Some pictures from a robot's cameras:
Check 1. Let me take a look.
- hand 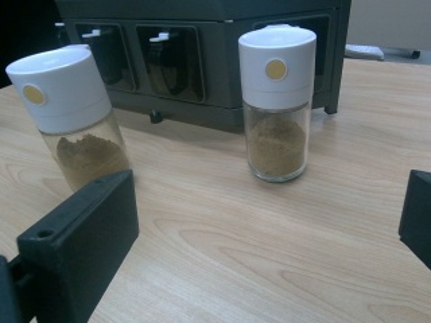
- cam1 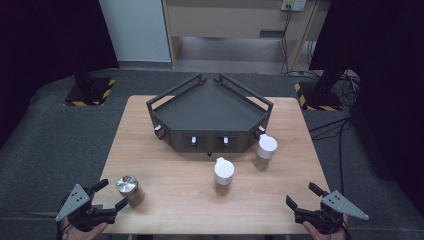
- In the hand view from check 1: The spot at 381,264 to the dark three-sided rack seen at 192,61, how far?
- 25.4 cm.
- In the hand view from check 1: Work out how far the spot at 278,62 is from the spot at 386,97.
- 26.7 cm.
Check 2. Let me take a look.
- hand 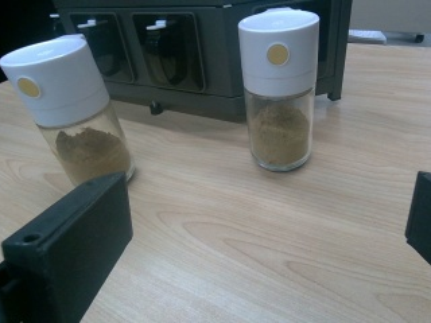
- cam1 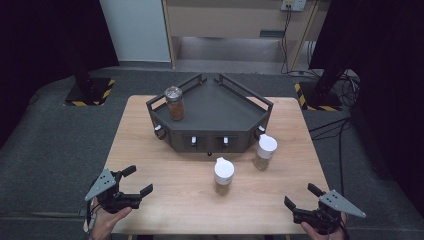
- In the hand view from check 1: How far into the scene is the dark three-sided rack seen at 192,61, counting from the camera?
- 31.2 cm.
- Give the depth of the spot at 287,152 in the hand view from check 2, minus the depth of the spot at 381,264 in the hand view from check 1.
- 6.0 cm.
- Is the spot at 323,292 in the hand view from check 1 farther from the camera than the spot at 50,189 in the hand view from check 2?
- Nope.
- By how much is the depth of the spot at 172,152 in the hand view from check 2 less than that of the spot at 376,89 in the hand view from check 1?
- 9.3 cm.
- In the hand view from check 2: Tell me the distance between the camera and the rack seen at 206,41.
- 29.0 cm.
